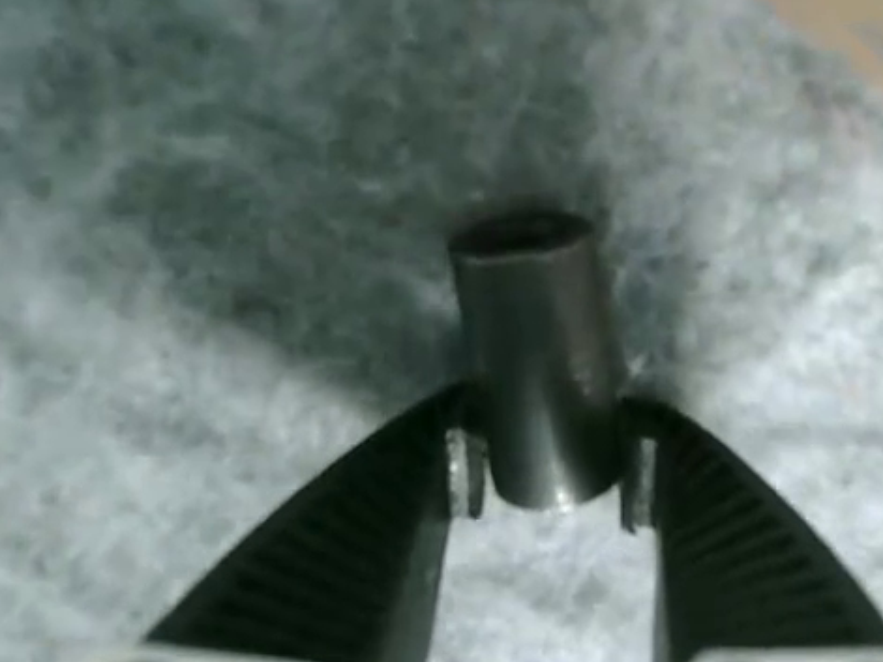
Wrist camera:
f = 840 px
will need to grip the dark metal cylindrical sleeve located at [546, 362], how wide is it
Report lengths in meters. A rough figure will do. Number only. 0.02
